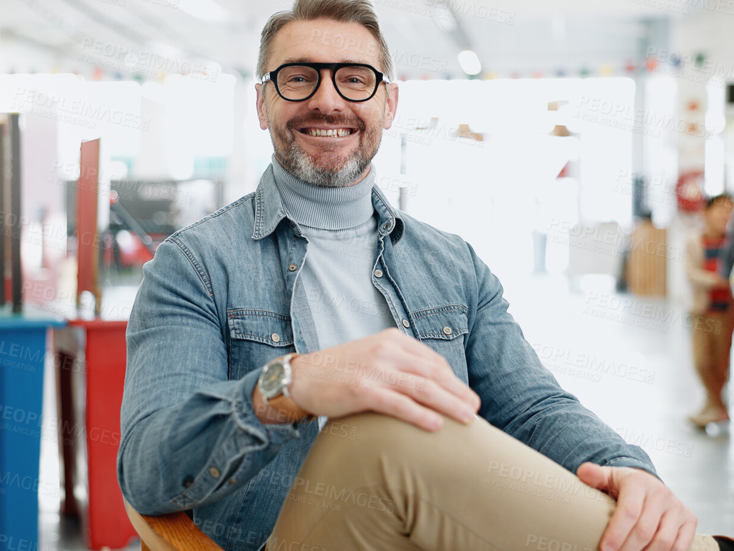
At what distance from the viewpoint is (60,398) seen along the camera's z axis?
3.60 m

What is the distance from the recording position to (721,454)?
4.42 meters

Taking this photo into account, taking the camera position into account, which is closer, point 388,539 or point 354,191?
point 388,539

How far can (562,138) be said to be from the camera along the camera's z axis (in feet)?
47.4

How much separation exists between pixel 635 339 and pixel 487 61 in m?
9.73

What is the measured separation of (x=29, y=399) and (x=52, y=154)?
279 centimetres

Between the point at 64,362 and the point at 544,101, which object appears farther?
the point at 544,101

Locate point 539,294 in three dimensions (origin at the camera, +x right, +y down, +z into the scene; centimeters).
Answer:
(239, 26, 1200)

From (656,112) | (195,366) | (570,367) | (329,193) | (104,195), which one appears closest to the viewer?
(195,366)

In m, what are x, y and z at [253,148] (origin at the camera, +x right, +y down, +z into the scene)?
(-1.53, -1.71, 11.78)

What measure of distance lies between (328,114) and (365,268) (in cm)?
28

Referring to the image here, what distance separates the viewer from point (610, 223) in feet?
45.9

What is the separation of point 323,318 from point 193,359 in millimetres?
274

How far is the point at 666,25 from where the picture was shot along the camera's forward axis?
13.3m

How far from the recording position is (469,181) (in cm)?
1220

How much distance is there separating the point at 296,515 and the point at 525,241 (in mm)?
13926

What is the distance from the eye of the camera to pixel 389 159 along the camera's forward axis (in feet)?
28.9

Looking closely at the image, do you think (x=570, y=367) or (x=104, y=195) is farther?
(x=570, y=367)

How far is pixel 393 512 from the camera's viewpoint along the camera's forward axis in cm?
107

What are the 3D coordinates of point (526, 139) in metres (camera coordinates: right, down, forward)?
(2.38, -2.03, 12.89)

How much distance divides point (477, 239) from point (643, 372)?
6.47m

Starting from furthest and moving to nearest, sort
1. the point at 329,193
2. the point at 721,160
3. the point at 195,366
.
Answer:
the point at 721,160, the point at 329,193, the point at 195,366

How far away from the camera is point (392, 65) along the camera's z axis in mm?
1591
